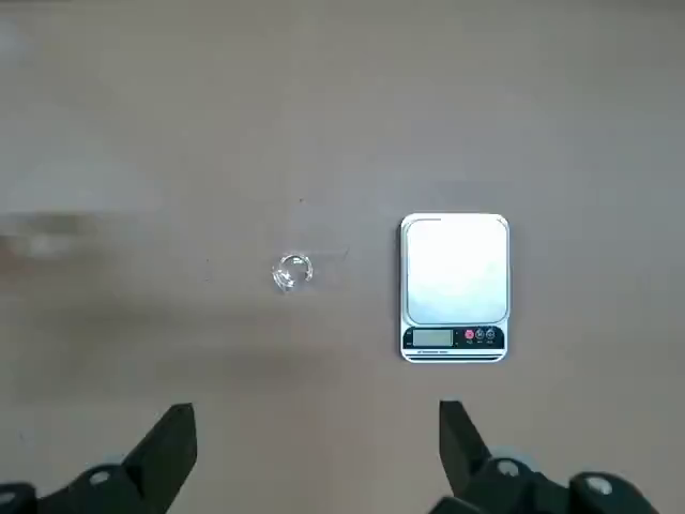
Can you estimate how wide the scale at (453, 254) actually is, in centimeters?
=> 14.4
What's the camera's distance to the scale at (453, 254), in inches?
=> 21.7
